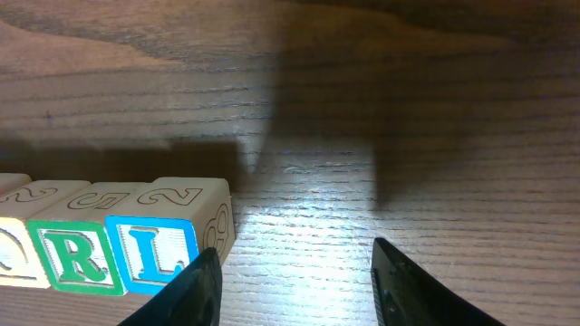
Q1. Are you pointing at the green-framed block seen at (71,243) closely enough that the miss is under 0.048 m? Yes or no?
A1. No

